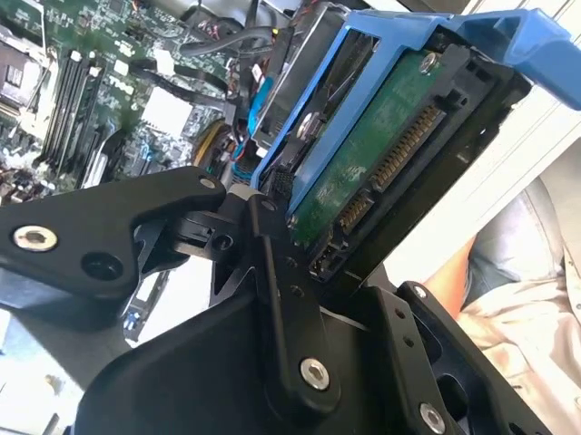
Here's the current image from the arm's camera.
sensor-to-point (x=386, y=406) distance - 0.073 m
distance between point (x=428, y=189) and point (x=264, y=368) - 0.060 m
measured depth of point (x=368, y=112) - 0.113 m
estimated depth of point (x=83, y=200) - 0.078 m
